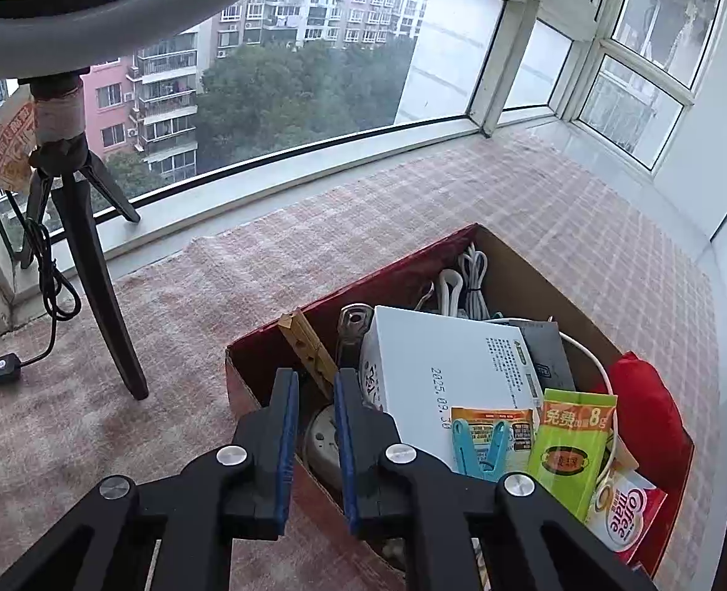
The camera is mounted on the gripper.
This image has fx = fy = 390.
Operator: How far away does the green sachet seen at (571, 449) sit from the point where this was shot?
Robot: 171 millimetres from the camera.
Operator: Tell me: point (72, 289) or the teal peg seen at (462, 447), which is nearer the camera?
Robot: That would be the teal peg seen at (462, 447).
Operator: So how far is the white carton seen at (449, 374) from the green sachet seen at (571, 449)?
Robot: It comes to 85 millimetres.
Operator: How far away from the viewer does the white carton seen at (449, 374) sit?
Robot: It's 216 millimetres away.
